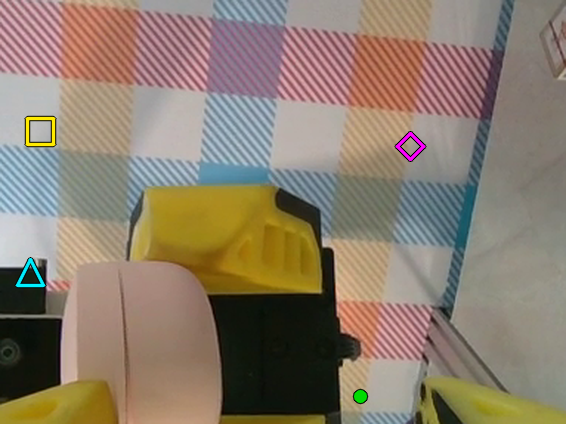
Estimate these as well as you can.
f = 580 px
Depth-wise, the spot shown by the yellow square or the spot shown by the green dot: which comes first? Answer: the spot shown by the yellow square
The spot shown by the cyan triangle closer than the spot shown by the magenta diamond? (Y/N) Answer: Y
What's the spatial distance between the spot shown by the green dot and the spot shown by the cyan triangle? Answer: about 717 mm
